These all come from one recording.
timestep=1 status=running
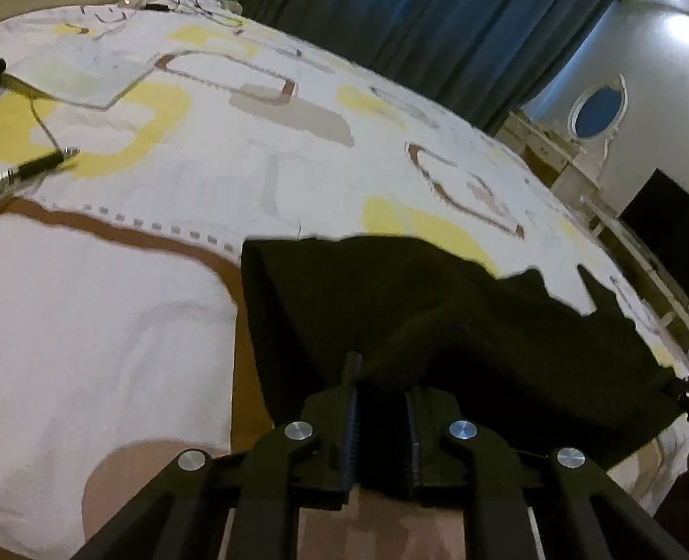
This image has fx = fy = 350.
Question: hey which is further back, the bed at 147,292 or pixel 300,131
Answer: pixel 300,131

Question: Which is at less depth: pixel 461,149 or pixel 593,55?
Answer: pixel 461,149

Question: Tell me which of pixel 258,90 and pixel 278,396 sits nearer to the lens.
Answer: pixel 278,396

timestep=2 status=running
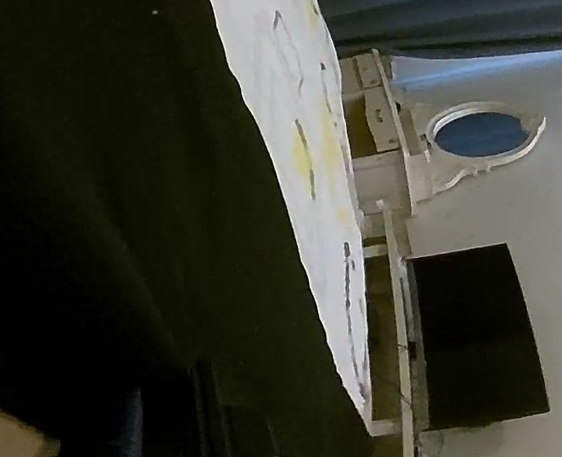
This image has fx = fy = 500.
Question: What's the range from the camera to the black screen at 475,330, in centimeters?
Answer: 202.5

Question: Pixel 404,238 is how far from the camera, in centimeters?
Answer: 262.6

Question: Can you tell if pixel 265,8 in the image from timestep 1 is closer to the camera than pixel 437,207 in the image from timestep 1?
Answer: nope

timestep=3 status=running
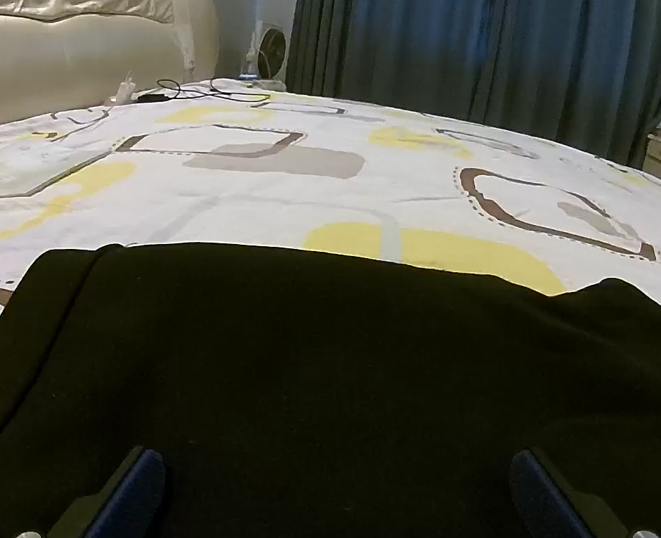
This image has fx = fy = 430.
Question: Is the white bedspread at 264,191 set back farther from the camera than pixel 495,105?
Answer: nope

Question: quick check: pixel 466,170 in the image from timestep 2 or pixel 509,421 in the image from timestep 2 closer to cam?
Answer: pixel 509,421 in the image from timestep 2

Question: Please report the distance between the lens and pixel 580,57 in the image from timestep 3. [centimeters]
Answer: 245.3

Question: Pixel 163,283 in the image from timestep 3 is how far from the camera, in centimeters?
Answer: 15.3

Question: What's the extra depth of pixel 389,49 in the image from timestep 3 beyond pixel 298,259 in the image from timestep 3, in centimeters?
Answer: 256.7

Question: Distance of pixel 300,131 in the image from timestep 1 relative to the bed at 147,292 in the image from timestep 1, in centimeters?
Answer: 34.8

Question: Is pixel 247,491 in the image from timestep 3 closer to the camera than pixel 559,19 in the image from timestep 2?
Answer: yep

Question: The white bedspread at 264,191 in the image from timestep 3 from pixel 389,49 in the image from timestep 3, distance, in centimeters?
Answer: 282.4

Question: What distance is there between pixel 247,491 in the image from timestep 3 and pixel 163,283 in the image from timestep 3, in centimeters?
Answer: 8.7

